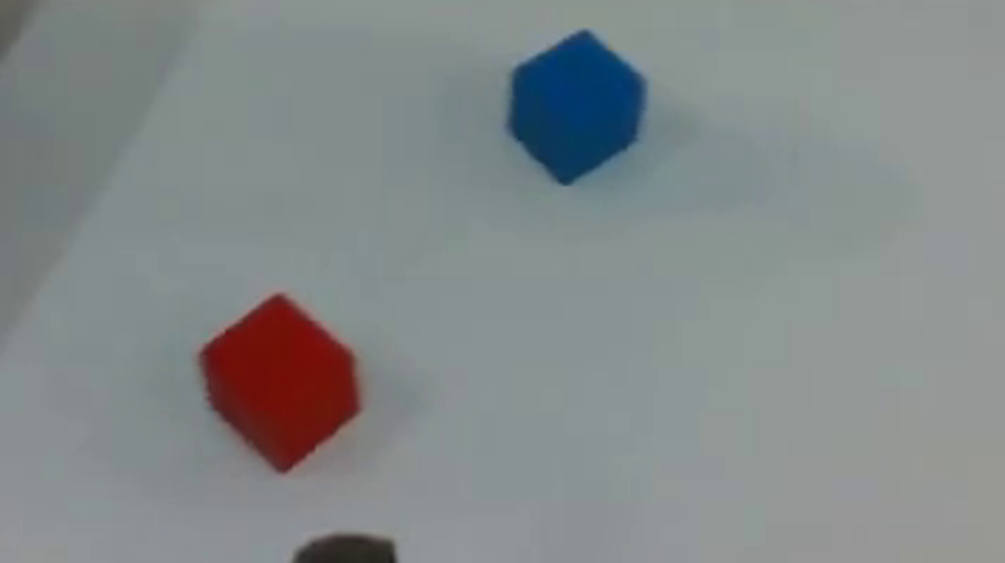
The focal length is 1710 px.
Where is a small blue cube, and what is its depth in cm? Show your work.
Position in the image: (575, 97)
Edge pixels: (528, 151), (622, 57)
Size in pixels = sqrt((622 - 528)^2 + (151 - 57)^2) = 133 px
True size ≈ 3.9 cm
Depth = focal length * true size / size in pixels = 1710 * 3.9 / 133 = 50.1 cm
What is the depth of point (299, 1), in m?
0.559
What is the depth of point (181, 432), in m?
0.452
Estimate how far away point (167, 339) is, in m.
0.471
